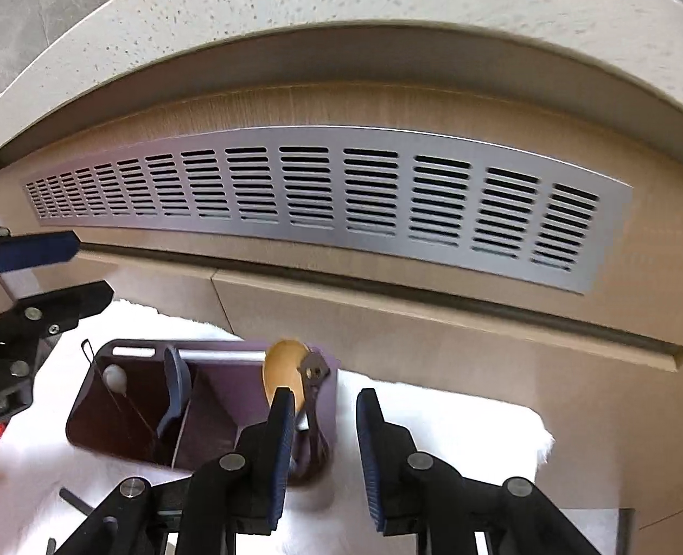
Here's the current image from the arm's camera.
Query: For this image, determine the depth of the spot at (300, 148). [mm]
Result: Relative to the camera, the spot at (300, 148) sits at a depth of 177 millimeters.
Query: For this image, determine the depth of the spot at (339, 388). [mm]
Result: Relative to the camera, the spot at (339, 388) sits at a depth of 288 millimeters.
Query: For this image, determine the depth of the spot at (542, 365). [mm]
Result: Relative to the camera, the spot at (542, 365) sits at a depth of 227 millimeters.
